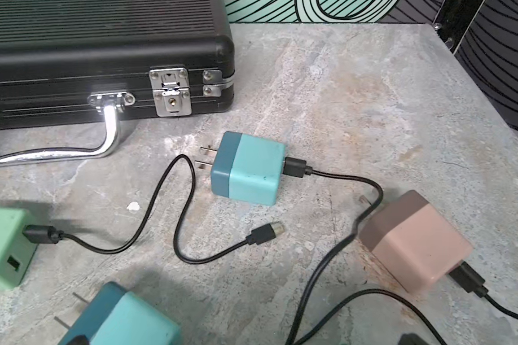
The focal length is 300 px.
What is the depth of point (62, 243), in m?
0.196
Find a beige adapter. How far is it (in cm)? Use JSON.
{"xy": [407, 235], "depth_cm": 17.6}
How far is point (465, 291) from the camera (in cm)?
18.6
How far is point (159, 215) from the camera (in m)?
0.211
